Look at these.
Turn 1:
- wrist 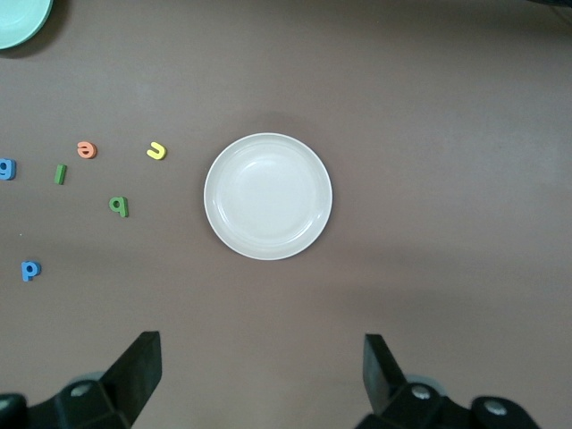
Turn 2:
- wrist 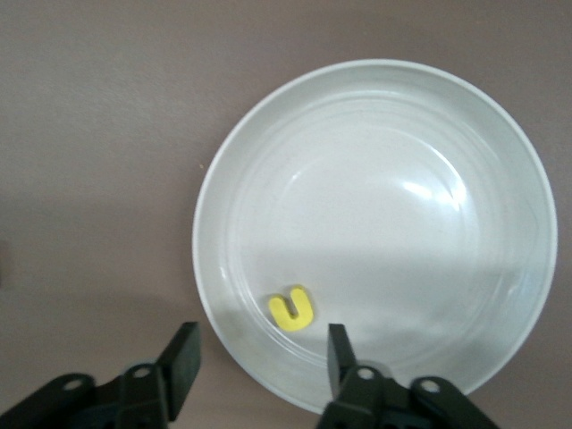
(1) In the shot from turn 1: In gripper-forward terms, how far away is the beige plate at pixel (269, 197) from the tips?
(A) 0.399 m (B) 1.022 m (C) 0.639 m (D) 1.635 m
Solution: A
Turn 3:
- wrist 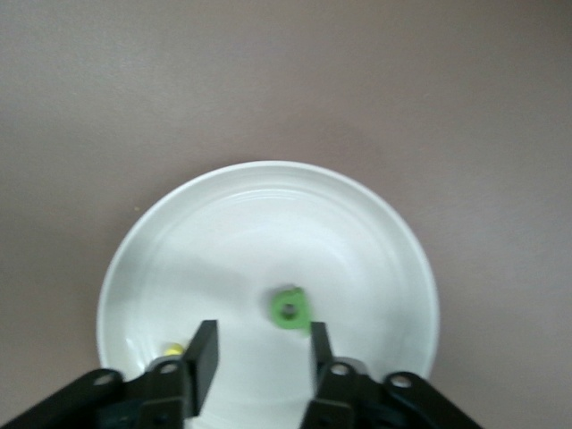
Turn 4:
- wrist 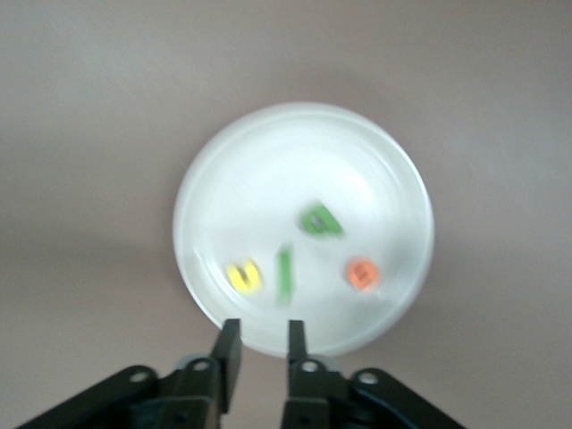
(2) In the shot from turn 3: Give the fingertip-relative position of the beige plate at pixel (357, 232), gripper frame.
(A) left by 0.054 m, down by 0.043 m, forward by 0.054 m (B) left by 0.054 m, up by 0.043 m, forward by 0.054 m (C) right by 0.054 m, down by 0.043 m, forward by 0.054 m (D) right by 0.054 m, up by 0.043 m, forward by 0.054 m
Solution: D
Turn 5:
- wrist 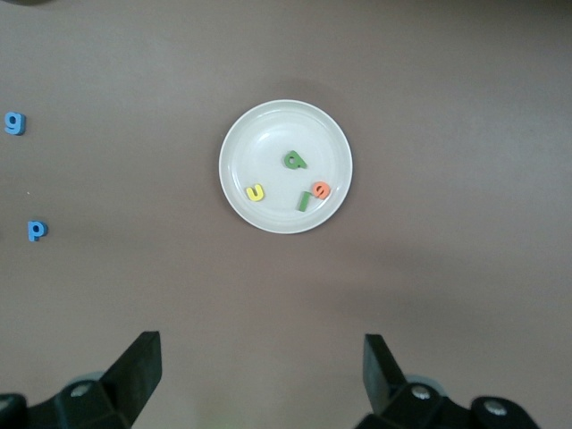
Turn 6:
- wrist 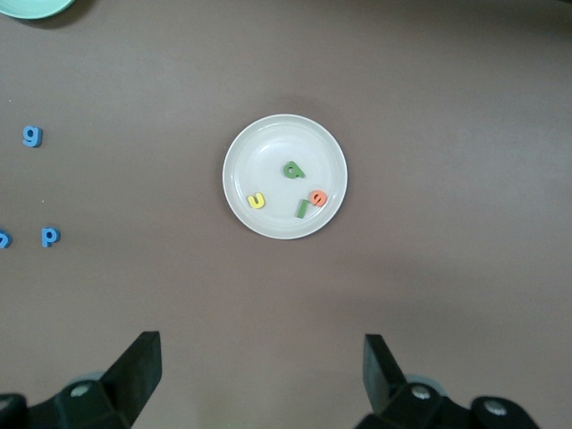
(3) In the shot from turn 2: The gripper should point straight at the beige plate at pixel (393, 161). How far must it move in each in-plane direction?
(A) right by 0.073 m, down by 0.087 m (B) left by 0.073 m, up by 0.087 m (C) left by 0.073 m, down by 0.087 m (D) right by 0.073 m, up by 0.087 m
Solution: D
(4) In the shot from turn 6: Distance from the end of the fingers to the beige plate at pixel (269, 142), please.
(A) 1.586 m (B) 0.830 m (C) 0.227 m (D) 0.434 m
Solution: D
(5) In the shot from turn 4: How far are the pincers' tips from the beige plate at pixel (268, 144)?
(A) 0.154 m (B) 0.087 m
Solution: A
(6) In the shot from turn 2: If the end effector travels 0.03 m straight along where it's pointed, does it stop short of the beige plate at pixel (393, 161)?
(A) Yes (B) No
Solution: A
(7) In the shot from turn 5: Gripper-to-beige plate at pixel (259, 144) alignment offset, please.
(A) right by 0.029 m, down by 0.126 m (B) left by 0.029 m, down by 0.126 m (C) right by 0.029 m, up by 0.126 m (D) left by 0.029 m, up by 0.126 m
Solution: D
